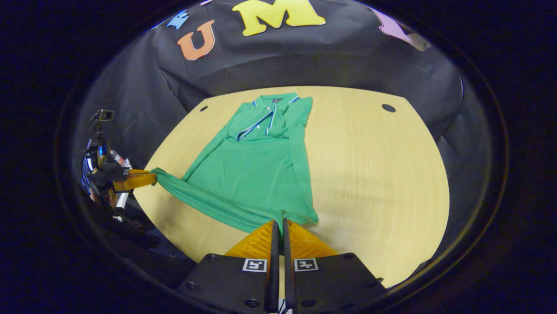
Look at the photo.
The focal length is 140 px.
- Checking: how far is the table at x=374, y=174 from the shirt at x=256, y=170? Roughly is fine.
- 10 inches
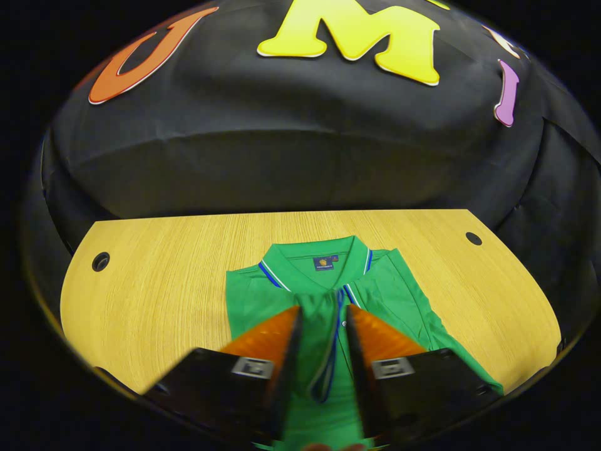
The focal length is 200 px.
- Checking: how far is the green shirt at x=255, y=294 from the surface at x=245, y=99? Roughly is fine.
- 13 inches
